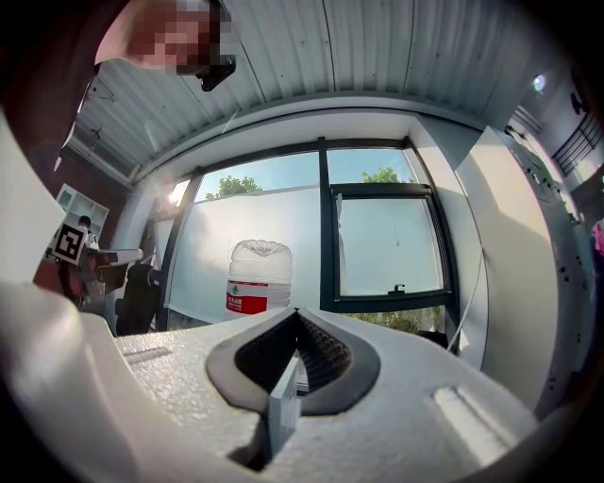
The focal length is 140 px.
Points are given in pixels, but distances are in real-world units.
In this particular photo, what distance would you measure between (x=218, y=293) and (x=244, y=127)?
1.635m

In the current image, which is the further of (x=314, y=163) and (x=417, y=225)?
(x=314, y=163)

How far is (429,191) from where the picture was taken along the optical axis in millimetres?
879

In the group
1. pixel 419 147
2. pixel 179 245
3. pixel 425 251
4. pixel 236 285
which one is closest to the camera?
pixel 236 285

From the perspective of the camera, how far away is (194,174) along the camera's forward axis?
1579mm

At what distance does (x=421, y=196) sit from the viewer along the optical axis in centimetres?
91.2

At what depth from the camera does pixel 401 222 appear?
2.976 ft

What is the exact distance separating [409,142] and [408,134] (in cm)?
10.9

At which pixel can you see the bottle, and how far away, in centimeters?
(260, 276), 43.2 centimeters

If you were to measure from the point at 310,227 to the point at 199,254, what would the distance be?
3.634 ft

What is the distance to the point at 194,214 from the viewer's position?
1.445 metres

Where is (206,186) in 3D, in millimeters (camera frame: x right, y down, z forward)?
(-1188, -671, 1565)

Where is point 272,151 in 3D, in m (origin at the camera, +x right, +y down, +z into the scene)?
(-0.310, -0.976, 1.431)

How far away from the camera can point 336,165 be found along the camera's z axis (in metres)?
1.231

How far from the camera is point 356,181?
1.133m

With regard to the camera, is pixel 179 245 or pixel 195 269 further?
pixel 179 245

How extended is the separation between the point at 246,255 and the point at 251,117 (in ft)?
4.882

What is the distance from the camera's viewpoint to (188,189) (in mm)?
1517
